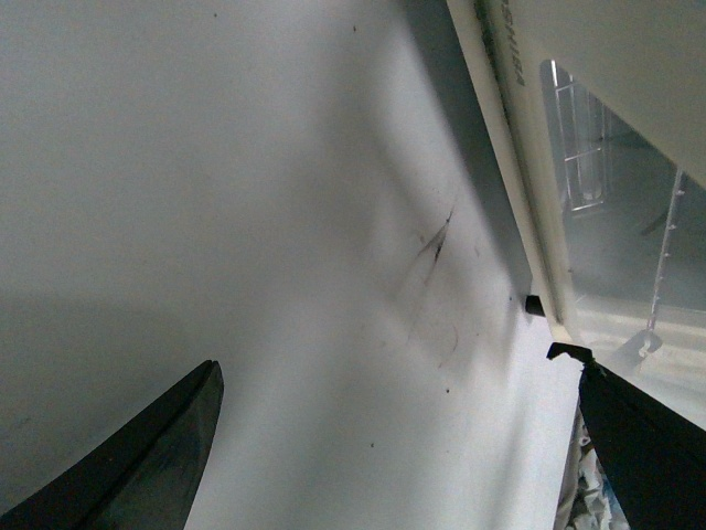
(1) Project the fingertip-to-oven @ x=521, y=188 vector onto the approach axis: how long is it? (Unit: inches)
Solution: 4.4 inches
(2) how much do i slide the jaws over and up or down so they're lined up on the oven @ x=521, y=188
(Unit: inches)
Solution: Right 2.6 inches; up 0.1 inches
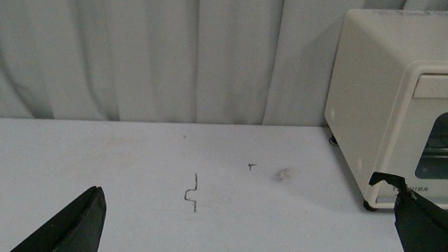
(3) Project the fingertip-to-oven @ x=412, y=119 vector onto the approach axis: how long is it? (Unit: inches)
Solution: 8.6 inches
